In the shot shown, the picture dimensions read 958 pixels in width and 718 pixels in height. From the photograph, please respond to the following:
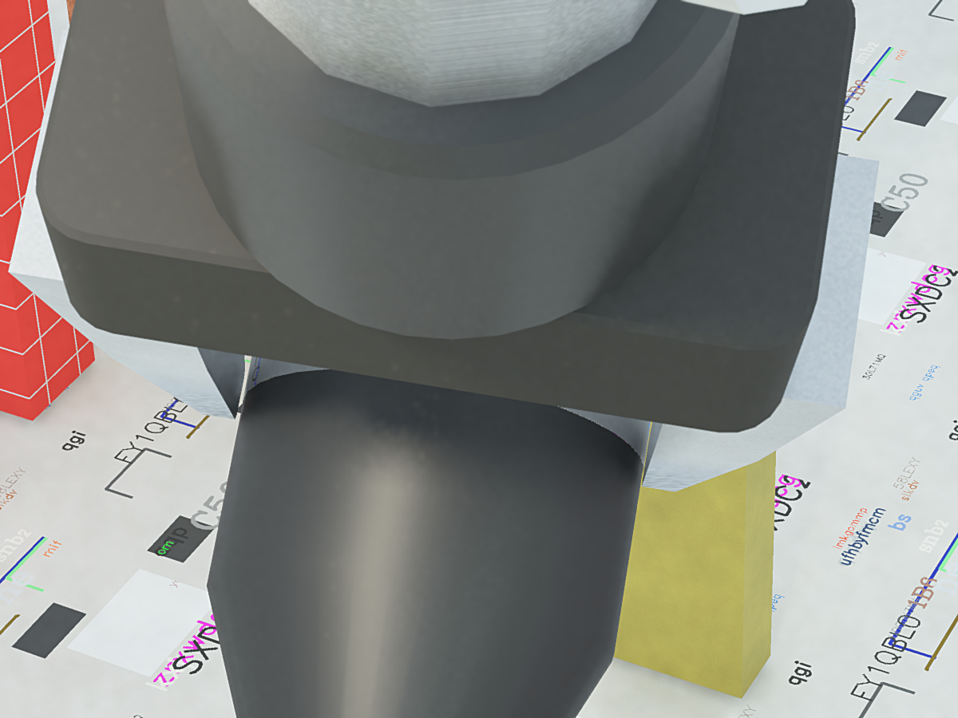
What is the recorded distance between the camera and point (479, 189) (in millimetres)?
371

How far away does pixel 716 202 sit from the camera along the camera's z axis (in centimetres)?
43.3

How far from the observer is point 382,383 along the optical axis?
1.838 feet

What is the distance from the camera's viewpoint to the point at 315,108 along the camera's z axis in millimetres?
367

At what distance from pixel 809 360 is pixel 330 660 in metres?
0.120

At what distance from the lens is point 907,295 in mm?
2244

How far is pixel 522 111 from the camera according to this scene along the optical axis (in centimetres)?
36.7

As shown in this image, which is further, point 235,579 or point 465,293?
point 235,579

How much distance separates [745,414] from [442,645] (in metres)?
0.112

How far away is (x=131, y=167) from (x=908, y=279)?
1.860 metres

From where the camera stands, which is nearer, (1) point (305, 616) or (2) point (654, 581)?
(1) point (305, 616)

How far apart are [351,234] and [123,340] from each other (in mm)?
133

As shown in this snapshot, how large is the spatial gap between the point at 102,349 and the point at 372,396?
0.181 ft

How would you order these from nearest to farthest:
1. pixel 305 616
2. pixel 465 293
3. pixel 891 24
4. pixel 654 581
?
pixel 465 293 < pixel 305 616 < pixel 654 581 < pixel 891 24

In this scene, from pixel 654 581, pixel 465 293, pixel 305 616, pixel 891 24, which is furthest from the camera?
pixel 891 24

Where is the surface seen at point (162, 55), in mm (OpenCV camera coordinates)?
(-44, -42, 438)

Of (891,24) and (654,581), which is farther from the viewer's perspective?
(891,24)

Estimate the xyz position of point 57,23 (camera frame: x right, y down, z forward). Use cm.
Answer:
(-34.4, -27.4, 258.8)

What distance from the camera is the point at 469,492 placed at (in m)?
0.554

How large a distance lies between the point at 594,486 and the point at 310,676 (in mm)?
61

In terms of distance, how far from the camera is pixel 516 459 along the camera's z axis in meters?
0.558

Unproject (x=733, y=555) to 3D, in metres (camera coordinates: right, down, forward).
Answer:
(0.148, 0.115, 1.848)

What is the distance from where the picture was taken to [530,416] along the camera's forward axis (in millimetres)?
561
